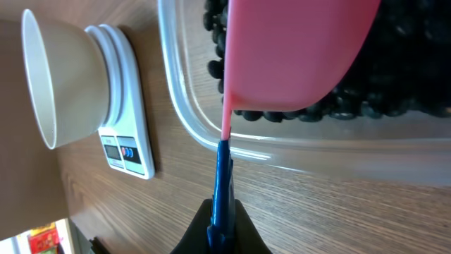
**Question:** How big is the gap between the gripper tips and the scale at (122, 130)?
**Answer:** 0.265 meters

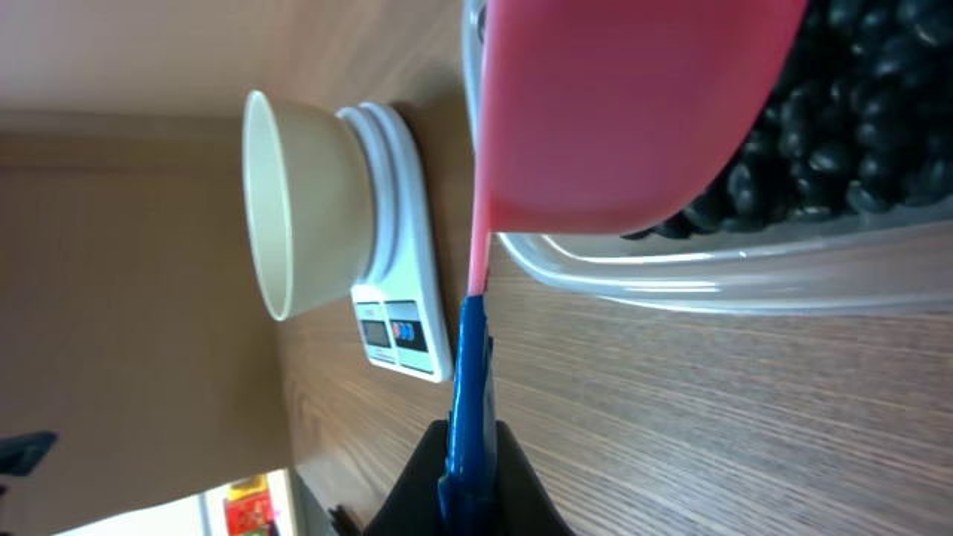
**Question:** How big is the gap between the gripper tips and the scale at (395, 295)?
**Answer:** 0.280 meters

